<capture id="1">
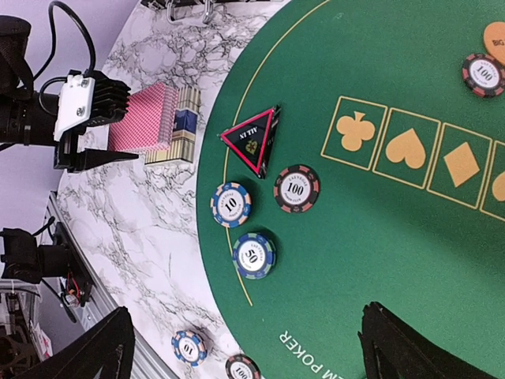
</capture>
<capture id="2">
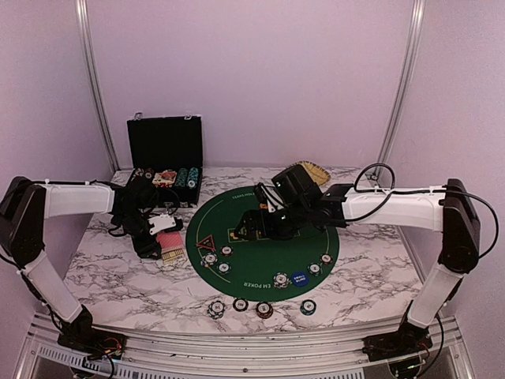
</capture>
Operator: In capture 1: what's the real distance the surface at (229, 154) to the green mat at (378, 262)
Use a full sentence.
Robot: A straight line from the surface at (229, 154) to the green mat at (378, 262) would be 0.170 meters long.
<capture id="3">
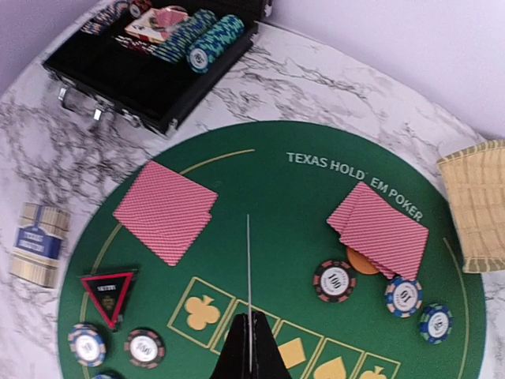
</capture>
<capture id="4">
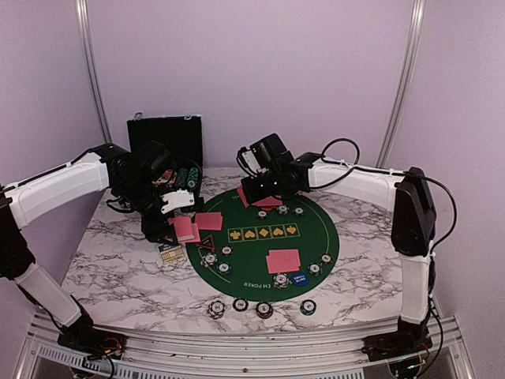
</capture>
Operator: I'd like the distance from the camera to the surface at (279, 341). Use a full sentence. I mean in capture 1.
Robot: In camera coordinates, the surface at (279, 341) has a depth of 0.211 meters.
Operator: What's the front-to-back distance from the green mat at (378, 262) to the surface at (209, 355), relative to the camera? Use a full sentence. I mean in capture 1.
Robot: The front-to-back separation from the green mat at (378, 262) back to the surface at (209, 355) is 0.067 meters.
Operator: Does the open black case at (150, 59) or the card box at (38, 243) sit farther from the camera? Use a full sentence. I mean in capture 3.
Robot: Of the open black case at (150, 59) and the card box at (38, 243), the more remote from the camera is the open black case.
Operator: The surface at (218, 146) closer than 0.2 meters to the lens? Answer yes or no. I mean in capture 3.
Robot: No.
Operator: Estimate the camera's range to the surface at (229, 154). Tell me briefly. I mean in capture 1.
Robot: The surface at (229, 154) is at a depth of 0.269 meters.
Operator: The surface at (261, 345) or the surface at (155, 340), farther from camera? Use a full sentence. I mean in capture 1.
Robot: Depth comparison of the surface at (261, 345) and the surface at (155, 340): the farther is the surface at (155, 340).
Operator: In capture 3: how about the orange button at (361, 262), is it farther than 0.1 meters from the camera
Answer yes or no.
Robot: Yes.
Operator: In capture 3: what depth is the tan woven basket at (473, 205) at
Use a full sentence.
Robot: The camera depth at the tan woven basket at (473, 205) is 0.240 meters.
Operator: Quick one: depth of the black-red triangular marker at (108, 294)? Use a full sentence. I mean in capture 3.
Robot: The black-red triangular marker at (108, 294) has a depth from the camera of 0.226 meters.
